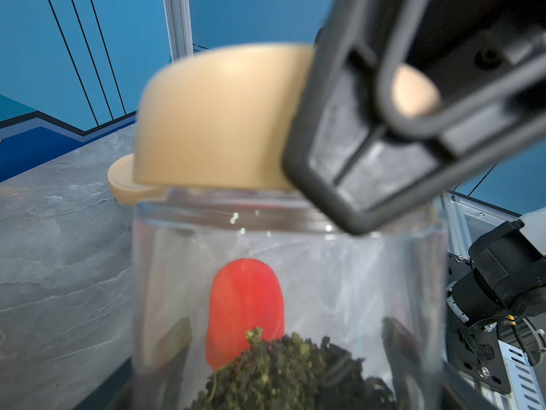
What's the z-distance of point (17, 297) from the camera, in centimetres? Relative to the camera, point (17, 297) sits at a depth of 29.2 centimetres.
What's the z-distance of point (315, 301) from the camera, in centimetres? Relative to the camera, point (315, 301) sits at a depth of 7.9 centimetres.
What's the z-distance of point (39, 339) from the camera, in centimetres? Relative to the camera, point (39, 339) sits at a depth of 26.6 centimetres.
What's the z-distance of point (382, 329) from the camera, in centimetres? Relative to the camera, point (382, 329) sits at a depth of 7.8 centimetres.
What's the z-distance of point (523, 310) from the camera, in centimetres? Relative to the camera, point (523, 310) sits at a depth of 24.5 centimetres.
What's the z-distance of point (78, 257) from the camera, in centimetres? Relative to the camera, point (78, 257) sits at a depth of 33.6 centimetres.
